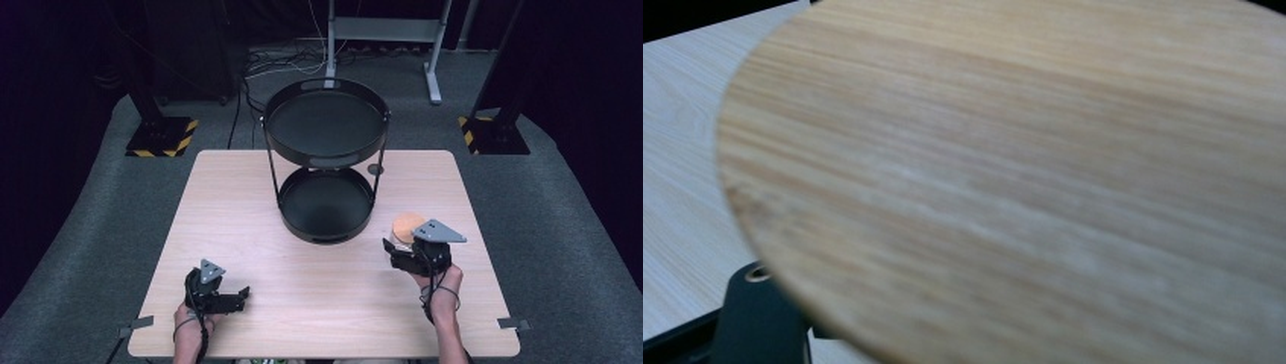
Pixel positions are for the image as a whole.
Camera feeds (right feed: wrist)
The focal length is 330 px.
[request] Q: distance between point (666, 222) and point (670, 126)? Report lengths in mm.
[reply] 131 mm
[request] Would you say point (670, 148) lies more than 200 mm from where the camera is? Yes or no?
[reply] Yes
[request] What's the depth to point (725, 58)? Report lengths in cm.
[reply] 41.8 cm
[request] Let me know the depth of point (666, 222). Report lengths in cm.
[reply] 24.5 cm
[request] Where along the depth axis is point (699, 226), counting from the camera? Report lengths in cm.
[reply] 24.3 cm
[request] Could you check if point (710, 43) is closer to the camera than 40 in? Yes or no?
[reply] Yes
